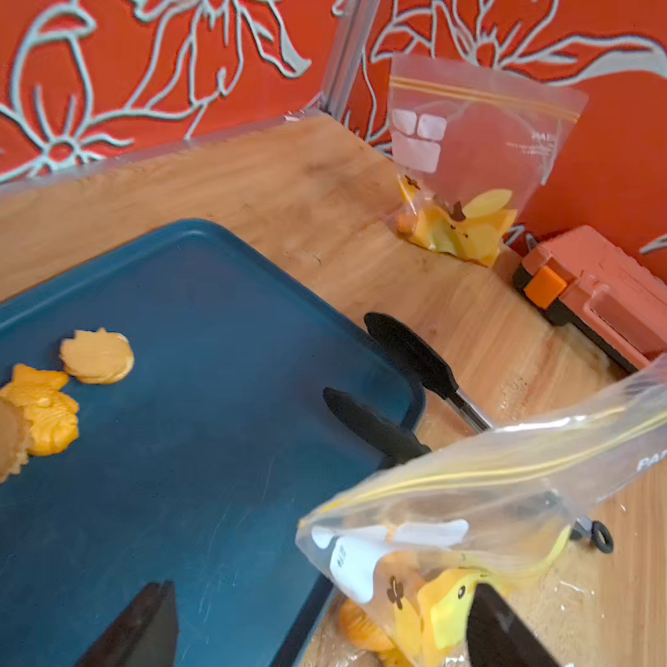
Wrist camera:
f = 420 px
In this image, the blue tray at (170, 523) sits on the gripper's left.
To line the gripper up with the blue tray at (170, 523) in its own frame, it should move 8.7 cm to the left and 9.6 cm down.
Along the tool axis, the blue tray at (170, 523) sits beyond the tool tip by 11.4 cm.
